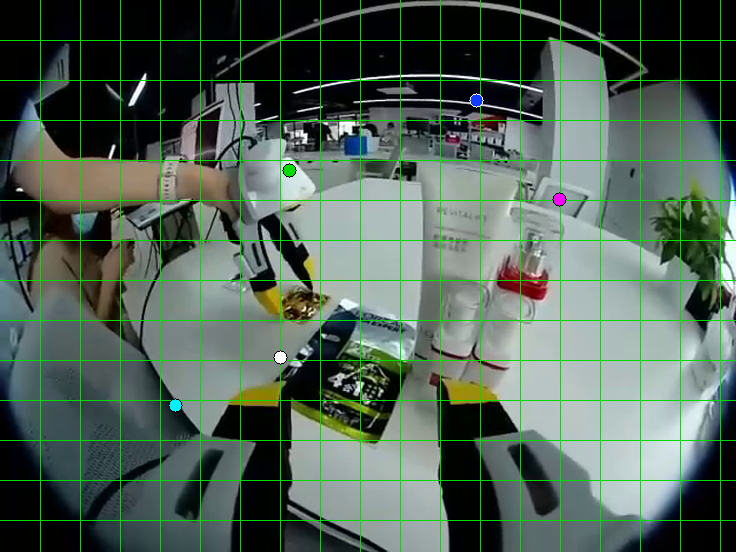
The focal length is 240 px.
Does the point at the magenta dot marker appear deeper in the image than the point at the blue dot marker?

No.

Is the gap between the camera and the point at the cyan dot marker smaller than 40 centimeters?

Yes.

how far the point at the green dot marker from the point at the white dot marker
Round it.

About 19 centimeters.

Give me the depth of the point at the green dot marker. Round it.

It's 22 centimeters away.

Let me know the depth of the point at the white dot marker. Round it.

Approximately 24 centimeters.

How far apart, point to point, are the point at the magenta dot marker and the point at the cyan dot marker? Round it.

Best guess: 143 centimeters.

